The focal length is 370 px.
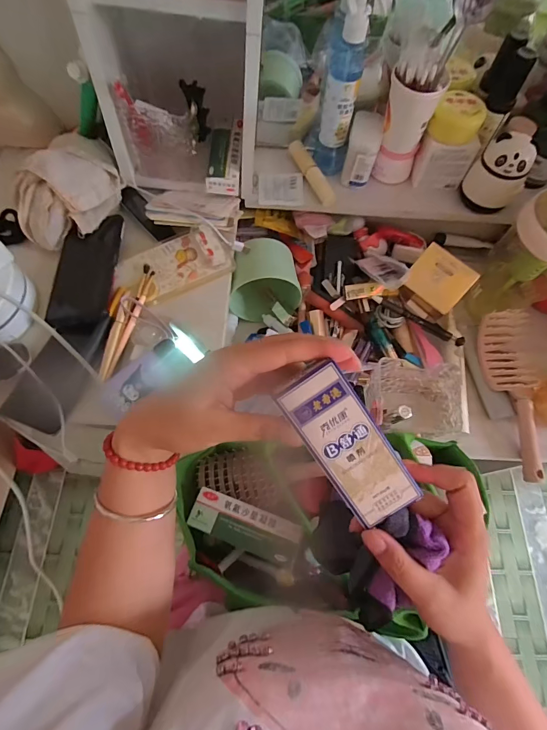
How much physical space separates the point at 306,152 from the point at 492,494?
1066 mm

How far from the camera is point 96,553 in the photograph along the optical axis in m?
0.273

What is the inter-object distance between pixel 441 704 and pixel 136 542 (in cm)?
22.3

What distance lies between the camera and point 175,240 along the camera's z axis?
48.8cm

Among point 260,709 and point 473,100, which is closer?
point 260,709

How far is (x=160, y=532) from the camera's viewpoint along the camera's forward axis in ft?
0.934

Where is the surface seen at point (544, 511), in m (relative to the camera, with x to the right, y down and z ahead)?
(0.793, 0.429, 1.076)

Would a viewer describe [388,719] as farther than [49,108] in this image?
No

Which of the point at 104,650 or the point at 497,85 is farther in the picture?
the point at 497,85

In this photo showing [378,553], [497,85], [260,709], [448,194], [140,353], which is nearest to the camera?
[260,709]

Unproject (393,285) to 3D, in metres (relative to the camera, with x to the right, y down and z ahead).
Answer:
(0.177, -0.117, 0.542)

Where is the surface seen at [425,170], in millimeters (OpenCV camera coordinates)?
(222, -285, 538)

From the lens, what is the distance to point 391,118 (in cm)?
48.8

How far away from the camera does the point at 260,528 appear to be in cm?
41.5

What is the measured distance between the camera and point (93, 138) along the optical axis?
52.7 cm

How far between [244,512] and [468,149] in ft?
1.870

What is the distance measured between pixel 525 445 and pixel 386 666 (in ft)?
1.244

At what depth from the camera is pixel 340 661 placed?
24.9 centimetres

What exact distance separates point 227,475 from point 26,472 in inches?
34.97

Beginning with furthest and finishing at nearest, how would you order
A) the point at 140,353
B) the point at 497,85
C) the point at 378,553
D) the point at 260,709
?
the point at 497,85 > the point at 140,353 > the point at 378,553 > the point at 260,709

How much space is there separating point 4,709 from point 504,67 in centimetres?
77.6

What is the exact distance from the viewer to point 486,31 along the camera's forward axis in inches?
24.76

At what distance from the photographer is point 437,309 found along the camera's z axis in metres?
0.525
